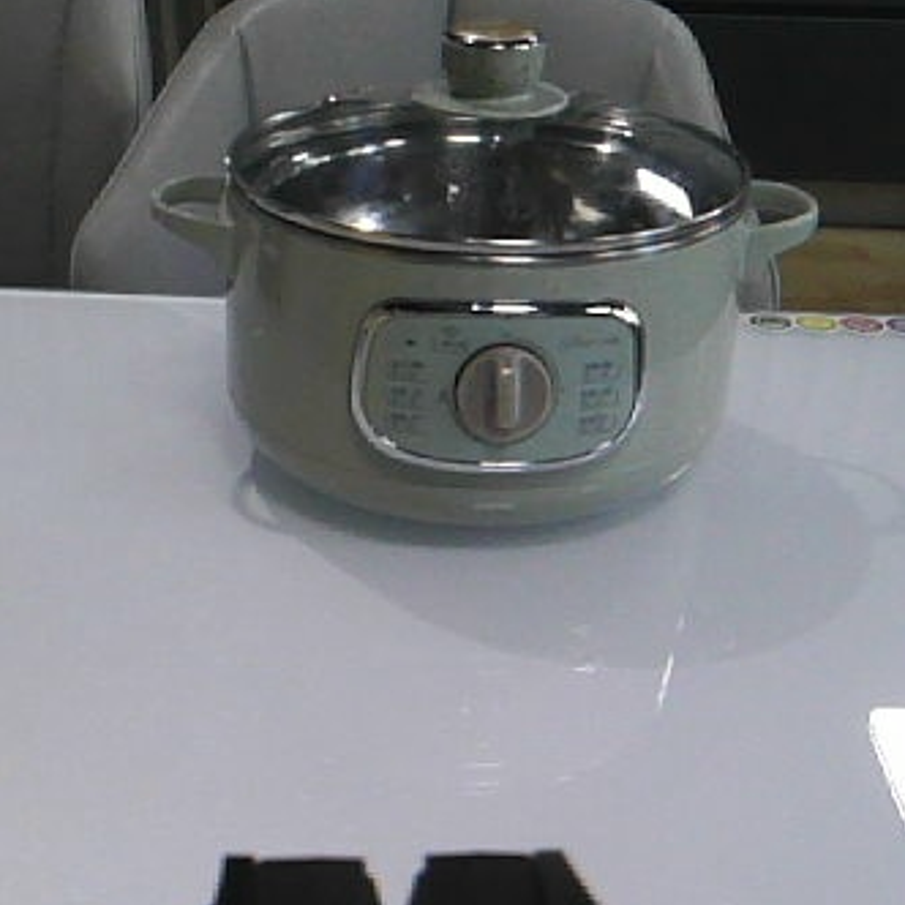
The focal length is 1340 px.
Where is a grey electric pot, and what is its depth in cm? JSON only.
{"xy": [483, 276], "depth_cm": 53.0}
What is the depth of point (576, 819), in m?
0.458
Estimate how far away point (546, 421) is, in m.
0.553
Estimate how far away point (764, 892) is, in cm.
43.2
